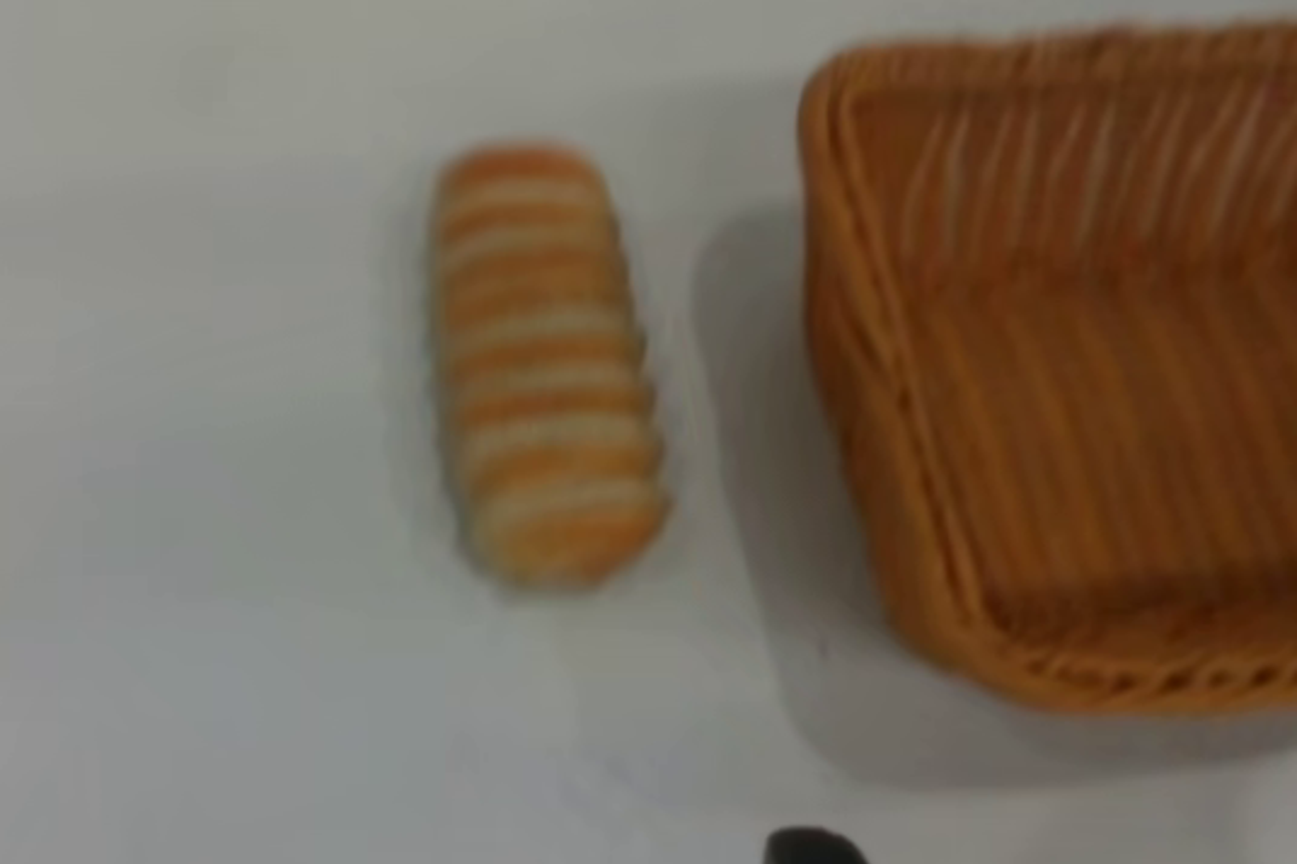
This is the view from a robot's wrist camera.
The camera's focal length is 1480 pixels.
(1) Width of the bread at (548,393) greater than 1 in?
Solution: Yes
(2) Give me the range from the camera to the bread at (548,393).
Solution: It's about 17.0 in away.
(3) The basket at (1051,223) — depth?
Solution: 19.2 in or so.
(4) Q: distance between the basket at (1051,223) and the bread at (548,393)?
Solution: About 7.3 in.
